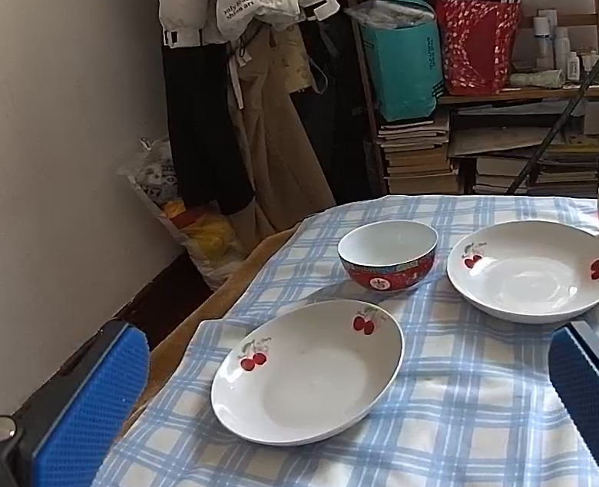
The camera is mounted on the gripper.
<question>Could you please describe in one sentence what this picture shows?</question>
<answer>Two white plates with cherry designs and a red-patterned bowl sit on a blue and white checked cloth between two blue gripper fingers, with hanging clothes and a cluttered shelf in the background.</answer>
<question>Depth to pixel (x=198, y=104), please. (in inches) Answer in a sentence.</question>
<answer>It's roughly 43.5 inches from the lens.</answer>
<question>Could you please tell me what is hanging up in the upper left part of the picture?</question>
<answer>Clothes, including dark and tan garments.</answer>
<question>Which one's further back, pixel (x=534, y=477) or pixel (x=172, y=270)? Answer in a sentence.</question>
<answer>Pixel (x=172, y=270) is farther.</answer>
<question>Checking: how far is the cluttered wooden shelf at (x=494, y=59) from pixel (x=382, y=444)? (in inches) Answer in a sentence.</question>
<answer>That's roughly 39.2 inches.</answer>
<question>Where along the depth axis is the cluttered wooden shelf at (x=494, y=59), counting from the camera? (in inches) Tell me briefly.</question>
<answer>40.3 inches from the camera.</answer>
